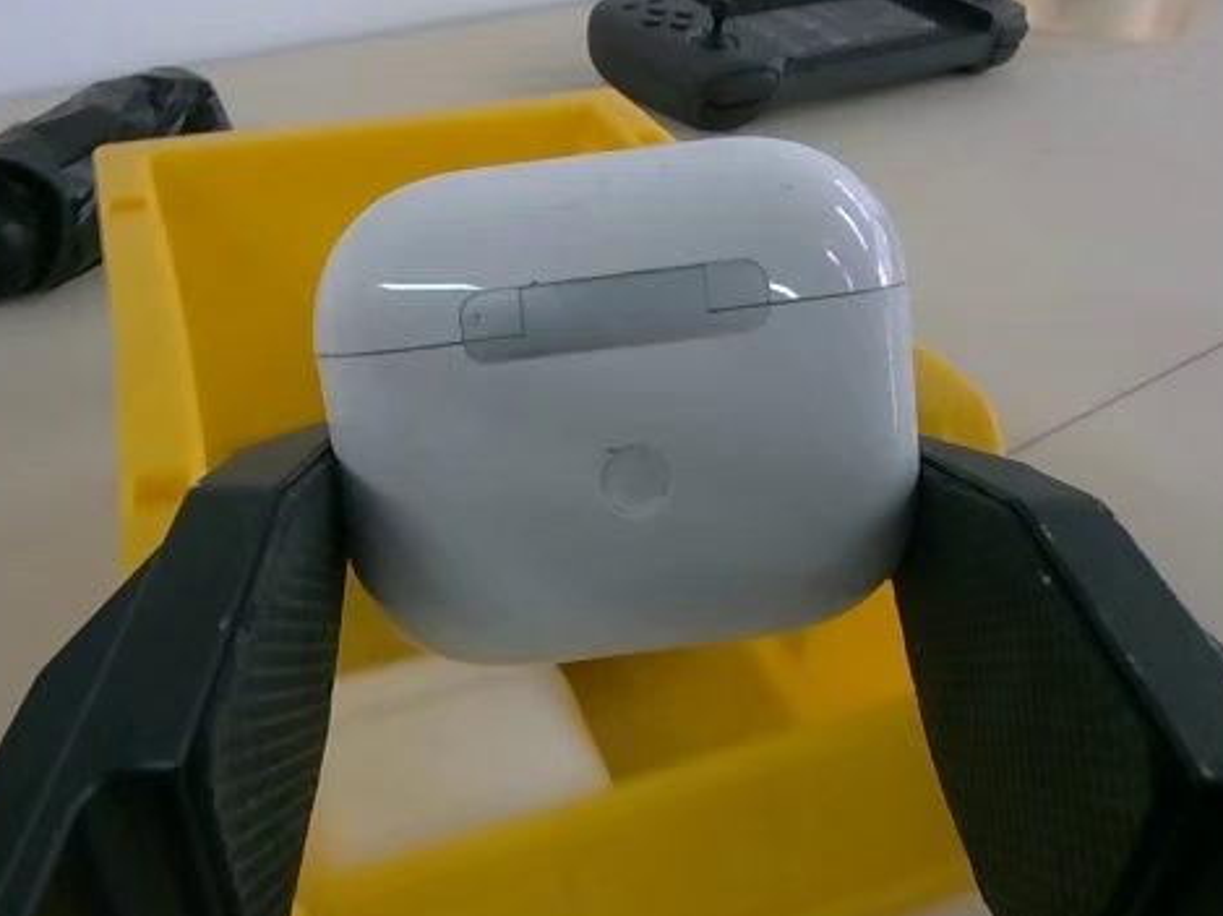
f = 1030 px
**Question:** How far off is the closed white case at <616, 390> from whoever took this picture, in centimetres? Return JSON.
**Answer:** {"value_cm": 8.7}

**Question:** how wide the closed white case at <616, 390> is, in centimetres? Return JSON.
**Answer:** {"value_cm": 5.1}

